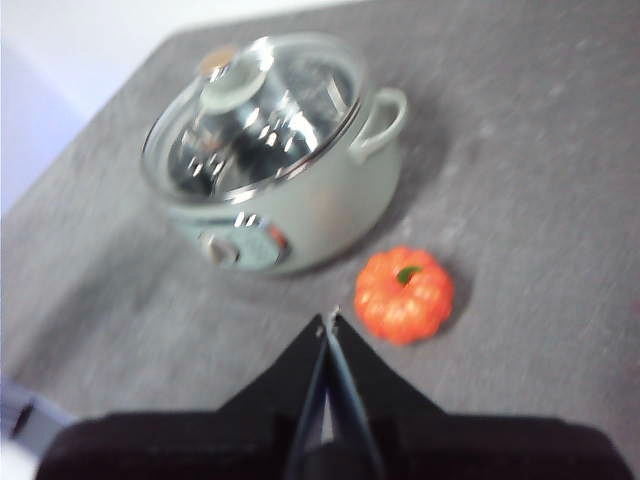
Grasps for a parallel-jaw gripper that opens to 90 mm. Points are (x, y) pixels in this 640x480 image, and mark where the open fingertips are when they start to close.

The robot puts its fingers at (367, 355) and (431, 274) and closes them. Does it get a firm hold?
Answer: No

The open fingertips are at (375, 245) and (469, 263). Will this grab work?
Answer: No

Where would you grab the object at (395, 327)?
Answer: [[356, 322], [453, 277]]

